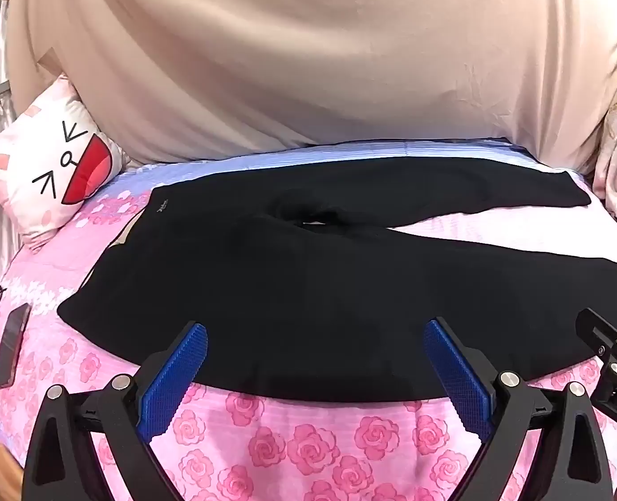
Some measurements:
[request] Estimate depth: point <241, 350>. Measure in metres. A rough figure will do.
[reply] It's roughly 0.21 metres from the lens.
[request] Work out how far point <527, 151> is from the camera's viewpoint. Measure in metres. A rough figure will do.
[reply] About 0.44 metres.
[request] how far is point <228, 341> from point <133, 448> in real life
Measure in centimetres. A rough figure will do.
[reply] Just about 18 centimetres.
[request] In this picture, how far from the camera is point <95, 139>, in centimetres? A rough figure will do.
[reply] Estimated at 50 centimetres.
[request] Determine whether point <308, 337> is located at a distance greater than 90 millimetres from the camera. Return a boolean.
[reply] true
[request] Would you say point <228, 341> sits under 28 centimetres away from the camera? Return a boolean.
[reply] true
